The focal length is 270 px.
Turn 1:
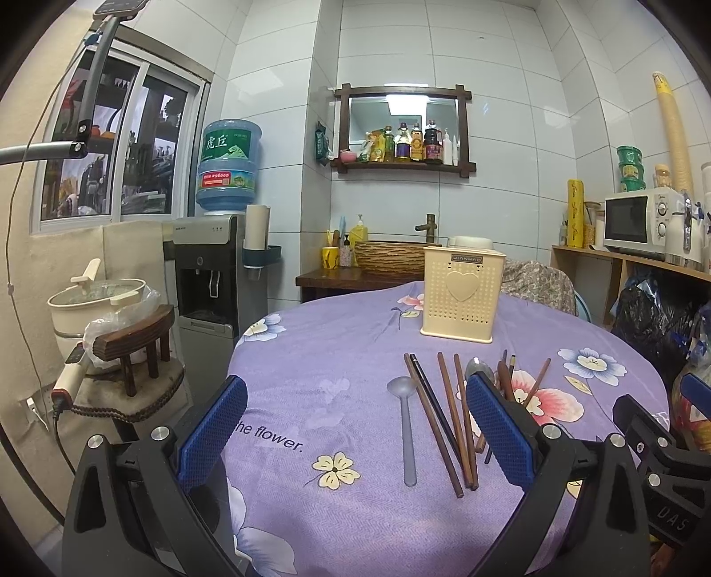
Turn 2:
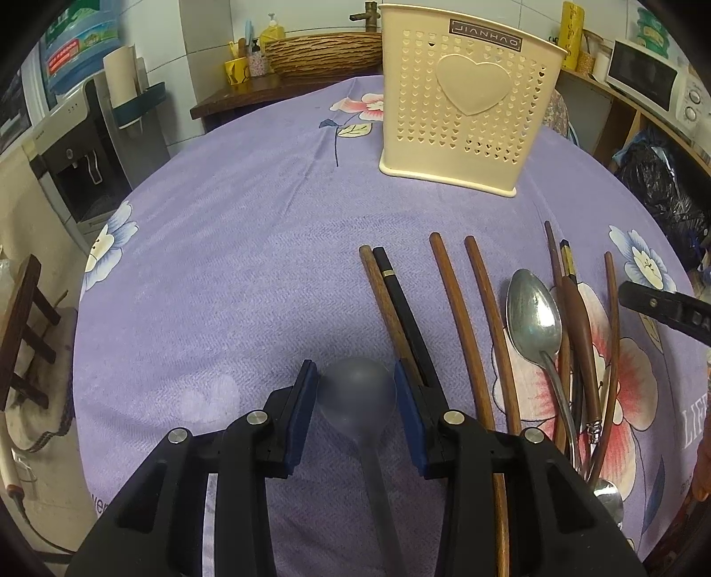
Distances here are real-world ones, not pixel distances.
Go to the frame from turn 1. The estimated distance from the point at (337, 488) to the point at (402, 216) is 1377 mm.
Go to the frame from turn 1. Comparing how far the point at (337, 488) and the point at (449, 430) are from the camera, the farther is the point at (449, 430).
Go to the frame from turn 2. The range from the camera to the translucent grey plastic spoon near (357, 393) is 109 mm.
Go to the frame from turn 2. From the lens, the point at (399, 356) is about 130 mm away.
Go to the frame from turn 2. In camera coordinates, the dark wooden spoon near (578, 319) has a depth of 121 mm.
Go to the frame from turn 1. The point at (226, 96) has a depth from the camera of 1021 mm.
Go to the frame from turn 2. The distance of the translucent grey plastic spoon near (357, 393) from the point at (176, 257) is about 166 mm.
